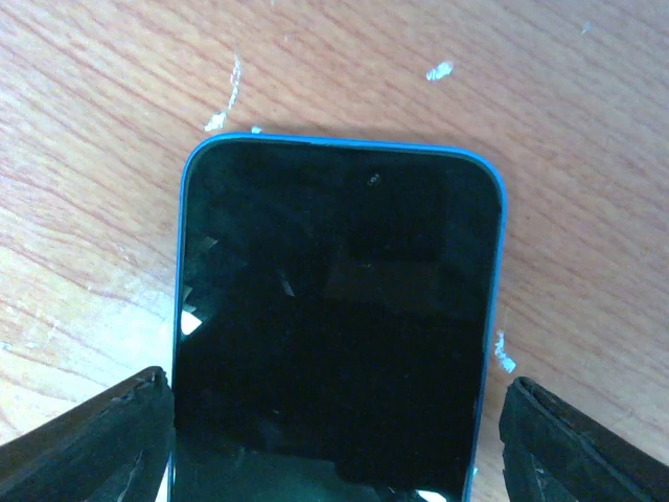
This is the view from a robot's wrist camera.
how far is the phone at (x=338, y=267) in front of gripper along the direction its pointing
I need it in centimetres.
0.9

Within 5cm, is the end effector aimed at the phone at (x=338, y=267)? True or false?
true

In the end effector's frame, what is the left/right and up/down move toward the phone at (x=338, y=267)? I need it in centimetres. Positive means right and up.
(-0.1, 2.8)

